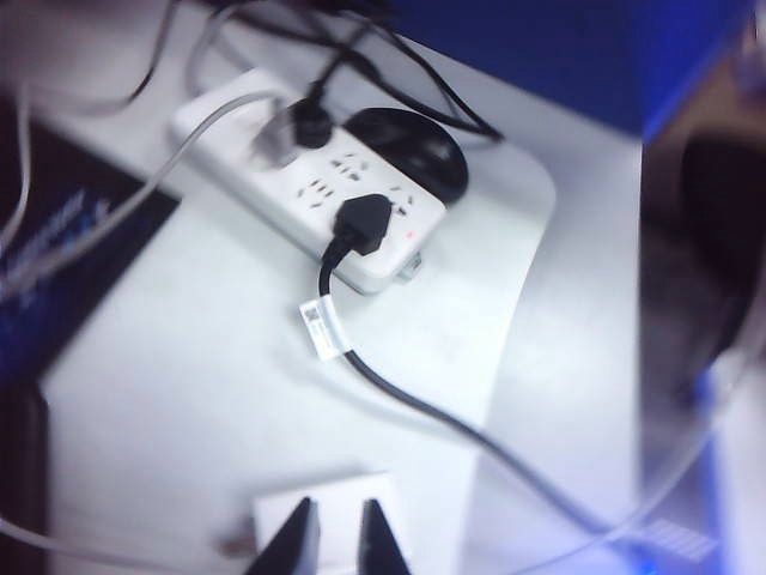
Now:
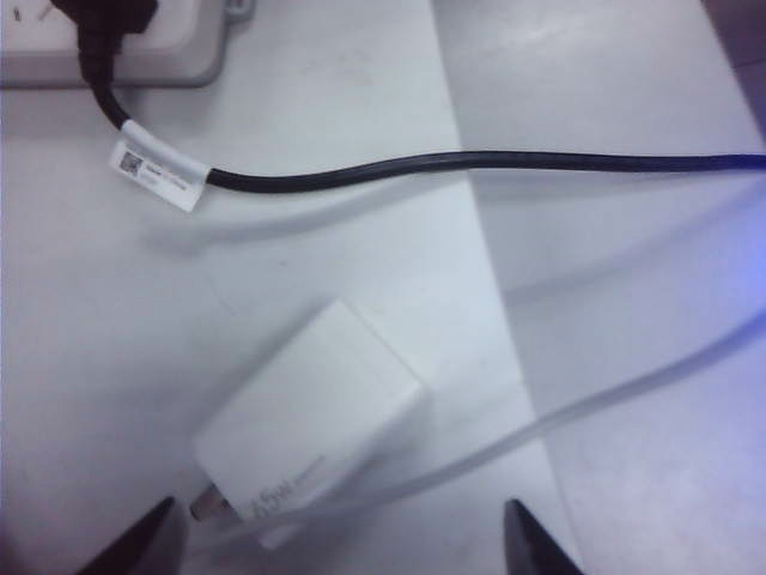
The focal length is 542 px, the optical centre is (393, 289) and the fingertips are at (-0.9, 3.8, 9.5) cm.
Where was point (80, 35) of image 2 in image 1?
[336, 238]
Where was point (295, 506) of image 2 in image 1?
out of view
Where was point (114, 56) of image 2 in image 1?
[342, 258]
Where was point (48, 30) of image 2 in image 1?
[313, 215]
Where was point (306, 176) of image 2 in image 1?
[398, 389]
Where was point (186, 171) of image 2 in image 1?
[337, 340]
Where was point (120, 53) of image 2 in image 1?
[344, 257]
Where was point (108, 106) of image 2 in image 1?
[323, 280]
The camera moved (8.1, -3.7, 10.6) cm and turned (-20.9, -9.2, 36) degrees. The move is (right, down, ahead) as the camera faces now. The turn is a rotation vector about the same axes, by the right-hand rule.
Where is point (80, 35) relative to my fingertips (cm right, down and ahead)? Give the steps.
Match in image 1: (336, 238)
Lens distortion: small
With the camera's turn undone = (336, 238) rotated by (20.9, 9.2, -36) degrees = (332, 58)
Disparity in x = 332 - 80 = 252 px
Pixels from centre = 332 - 393 = -61 px
Depth = (focal length * move right - pixels from centre * move ahead) / disparity = (542 * 8.1 - (-61) * 10.6) / 252 = (4390.2 - (-646.6)) / 252 = 5036.8 / 252 = 20.0 cm
Right of the camera = (x - centre x) * depth / focal length = (80 - 393) * 20.0 / 542 = -11.5 cm
Down from the camera = (y - centre y) * depth / focal length = (35 - 289) * 20.0 / 542 = -9.4 cm
Offset = (right, down, depth) - fingertips = (-11.5, -9.4, 20.0) - (-0.9, 3.8, 9.5) = (-10.6, -13.2, 10.5) cm
If I closed now, would that point be between the fingertips? no
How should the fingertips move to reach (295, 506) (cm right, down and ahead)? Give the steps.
Match in image 1: out of view, so can't triangulate
Depth: about 16.0 cm
Right of the camera = (x - centre x) * depth / focal length = (295 - 393) * 16.0 / 542 = -2.9 cm
Down from the camera = (y - centre y) * depth / focal length = (506 - 289) * 16.0 / 542 = 6.4 cm
Offset = (right, down, depth) - fingertips = (-2.9, 6.4, 16.0) - (-0.9, 3.8, 9.5) = (-2.0, 2.6, 6.5) cm
If I closed now, would that point be between the fingertips? no
